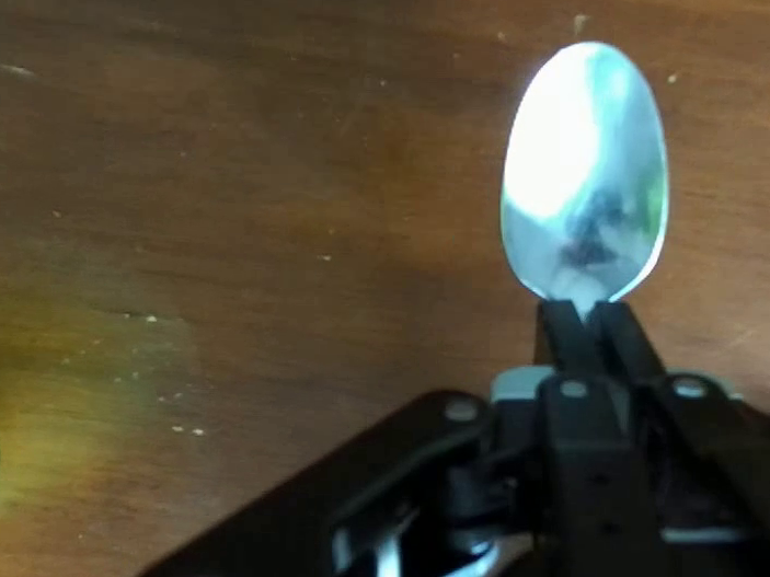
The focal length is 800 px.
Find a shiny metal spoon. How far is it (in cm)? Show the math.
Location: (585, 186)
Edges: (503, 179), (668, 179)
Span in the image = 668 - 503 = 165 px
True span: about 3.4 cm
Depth = focal length * true span / span in the image = 800 * 3.4 / 165 = 16.5 cm
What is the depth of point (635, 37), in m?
0.196
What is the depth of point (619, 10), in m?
0.195
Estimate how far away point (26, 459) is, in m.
0.217
